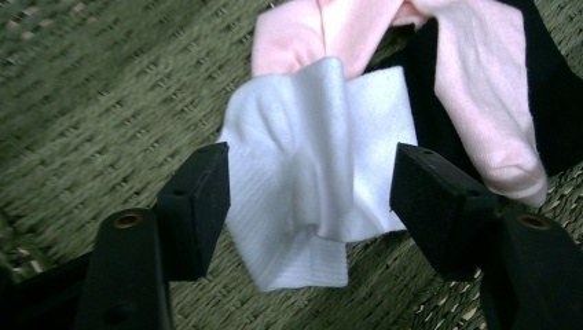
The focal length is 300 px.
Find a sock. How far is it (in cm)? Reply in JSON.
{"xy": [314, 128], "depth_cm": 14.2}
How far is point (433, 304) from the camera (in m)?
0.182
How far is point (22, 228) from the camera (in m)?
0.156
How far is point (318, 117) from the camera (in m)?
0.139
